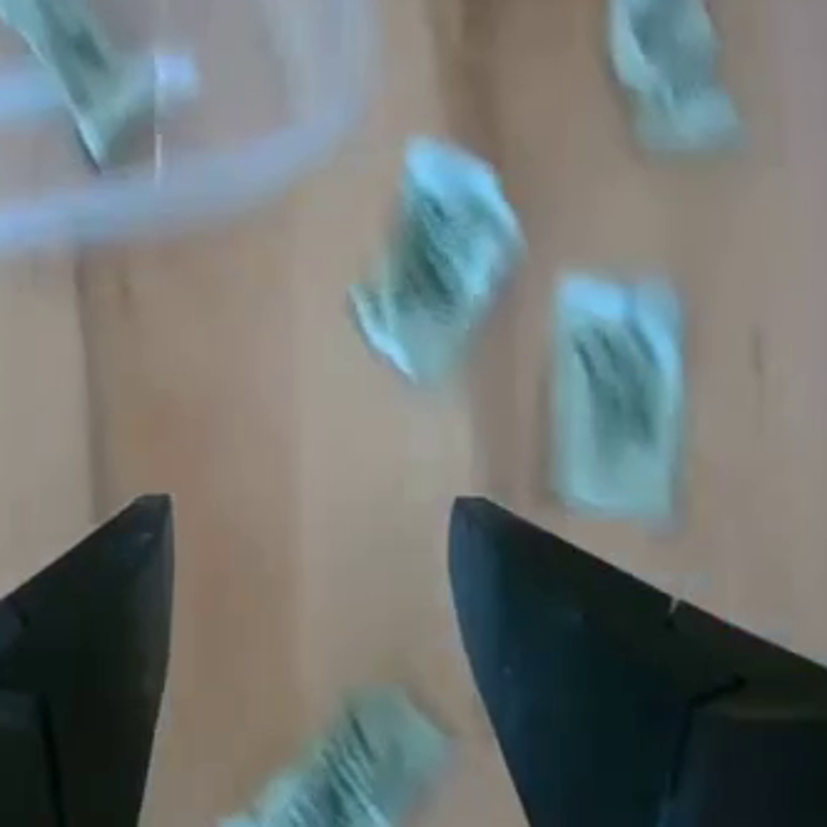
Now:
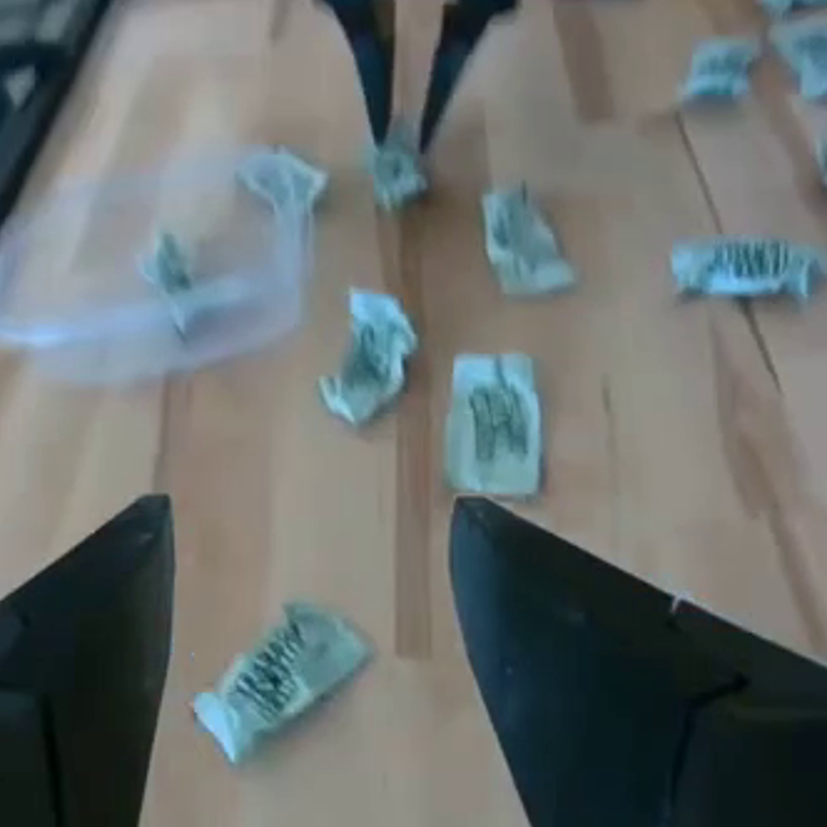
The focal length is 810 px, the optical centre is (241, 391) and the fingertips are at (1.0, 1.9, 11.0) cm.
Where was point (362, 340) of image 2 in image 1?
[420, 219]
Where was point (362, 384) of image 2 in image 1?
[423, 307]
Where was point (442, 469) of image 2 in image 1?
[540, 460]
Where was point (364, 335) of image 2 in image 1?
[424, 212]
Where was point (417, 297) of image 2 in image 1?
[490, 120]
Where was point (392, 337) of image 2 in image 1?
[474, 230]
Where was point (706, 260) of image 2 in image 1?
out of view
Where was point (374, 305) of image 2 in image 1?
[450, 170]
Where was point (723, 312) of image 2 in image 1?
out of view
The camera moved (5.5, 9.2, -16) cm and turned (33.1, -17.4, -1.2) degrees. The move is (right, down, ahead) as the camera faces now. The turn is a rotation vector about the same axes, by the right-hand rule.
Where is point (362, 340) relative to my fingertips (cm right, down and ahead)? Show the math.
In image 1: (420, 219)
Lens distortion: small
Corrected for the turn = (420, 219) rotated by (-33.1, 17.4, 1.2) degrees = (730, 725)
Disparity in y = 725 - 340 = 385 px
Pixels from centre = 725 - 391 = 334 px
Depth = (focal length * move down - pixels from centre * move ahead) / disparity = (810 * 9.2 - 334 * (-16)) / 385 = (7452 - (-5344)) / 385 = 12796 / 385 = 33.2 cm
Right of the camera = (x - centre x) * depth / focal length = (362 - 241) * 33.2 / 810 = 5.0 cm
Down from the camera = (y - centre y) * depth / focal length = (340 - 391) * 33.2 / 810 = -2.1 cm
From the fingertips = (right, down, depth) - fingertips = (5.0, -2.1, 33.2) - (1.0, 1.9, 11.0) = (4.0, -4.0, 22.2) cm
Would the fingertips close on that exact spot? no
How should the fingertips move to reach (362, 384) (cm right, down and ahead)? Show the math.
In image 1: (423, 307)
Lens distortion: small
Corrected for the turn = (423, 307) rotated by (-33.1, 17.4, 1.2) degrees = (759, 844)
Disparity in y = 844 - 384 = 460 px
Pixels from centre = 844 - 391 = 453 px
Depth = (focal length * move down - pixels from centre * move ahead) / disparity = (810 * 9.2 - 453 * (-16)) / 460 = (7452 - (-7248)) / 460 = 14700 / 460 = 32.0 cm
Right of the camera = (x - centre x) * depth / focal length = (362 - 241) * 32.0 / 810 = 4.8 cm
Down from the camera = (y - centre y) * depth / focal length = (384 - 391) * 32.0 / 810 = -0.3 cm
From the fingertips = (right, down, depth) - fingertips = (4.8, -0.3, 32.0) - (1.0, 1.9, 11.0) = (3.8, -2.2, 21.0) cm
Would the fingertips close on that exact spot? no
